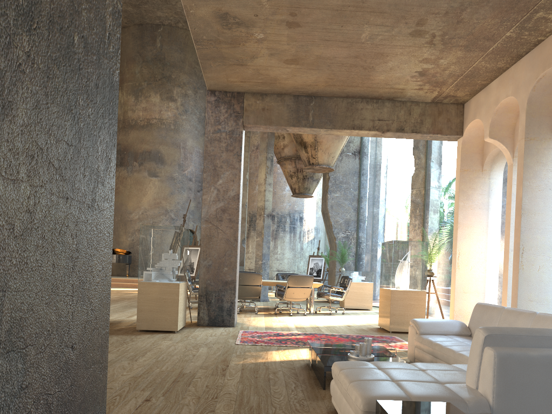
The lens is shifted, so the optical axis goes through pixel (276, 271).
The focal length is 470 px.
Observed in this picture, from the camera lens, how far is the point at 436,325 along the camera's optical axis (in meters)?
5.03

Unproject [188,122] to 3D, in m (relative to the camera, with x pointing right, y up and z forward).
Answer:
(-3.96, 6.77, 21.52)

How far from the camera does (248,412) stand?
325 centimetres

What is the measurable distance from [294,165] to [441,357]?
1312 cm

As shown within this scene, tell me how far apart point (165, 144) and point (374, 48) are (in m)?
16.5

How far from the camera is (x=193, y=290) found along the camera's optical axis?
10606mm

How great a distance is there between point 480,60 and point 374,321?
5.20 metres

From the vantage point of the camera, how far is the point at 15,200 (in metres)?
0.71

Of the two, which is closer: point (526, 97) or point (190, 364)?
point (190, 364)

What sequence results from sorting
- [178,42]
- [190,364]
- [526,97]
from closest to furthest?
[190,364], [526,97], [178,42]

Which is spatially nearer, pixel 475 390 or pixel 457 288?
pixel 475 390

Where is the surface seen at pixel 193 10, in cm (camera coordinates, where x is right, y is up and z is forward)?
(-93, 293, 532)

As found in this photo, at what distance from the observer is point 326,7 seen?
514cm

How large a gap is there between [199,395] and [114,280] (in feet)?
53.5

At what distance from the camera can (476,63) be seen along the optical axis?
6.35 metres

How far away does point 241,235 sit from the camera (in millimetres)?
14702

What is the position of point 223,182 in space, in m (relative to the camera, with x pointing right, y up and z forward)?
(-0.86, 1.45, 7.75)

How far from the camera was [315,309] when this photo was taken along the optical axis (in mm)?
12045

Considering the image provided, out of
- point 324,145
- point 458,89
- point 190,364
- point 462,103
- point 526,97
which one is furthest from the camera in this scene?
point 324,145

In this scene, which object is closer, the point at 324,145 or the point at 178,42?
the point at 324,145

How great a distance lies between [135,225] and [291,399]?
1880 cm

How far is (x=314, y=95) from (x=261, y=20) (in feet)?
7.95

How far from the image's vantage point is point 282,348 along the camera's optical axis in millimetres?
5913
